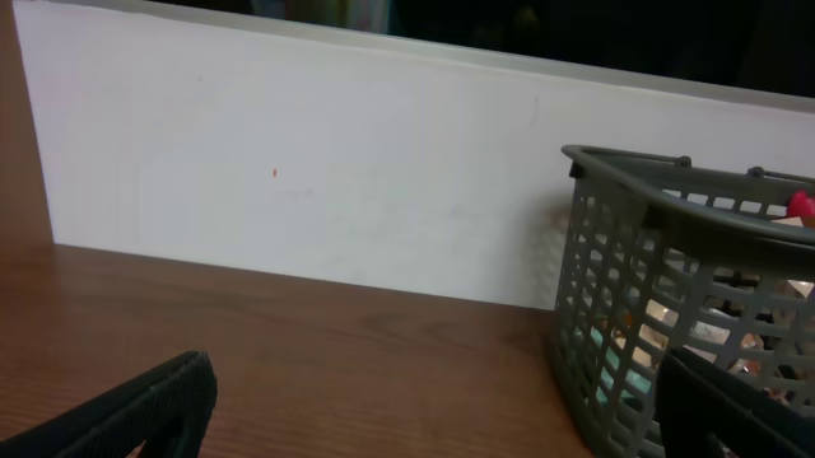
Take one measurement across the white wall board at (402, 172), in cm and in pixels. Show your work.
Real size ≈ 35.1 cm
Edges: (387, 286), (418, 58)
Apparent size = √((418 - 387)² + (286 - 58)²) = 230 px
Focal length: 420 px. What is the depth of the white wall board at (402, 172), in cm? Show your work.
Depth = focal length · real size / apparent size = 420 · 35.1 / 230 = 64.1 cm
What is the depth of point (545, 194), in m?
0.622
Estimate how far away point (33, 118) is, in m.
0.606
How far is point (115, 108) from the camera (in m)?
0.600
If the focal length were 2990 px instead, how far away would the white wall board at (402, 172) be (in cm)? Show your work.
Depth = focal length · real size / apparent size = 2990 · 35.1 / 230 = 456.3 cm
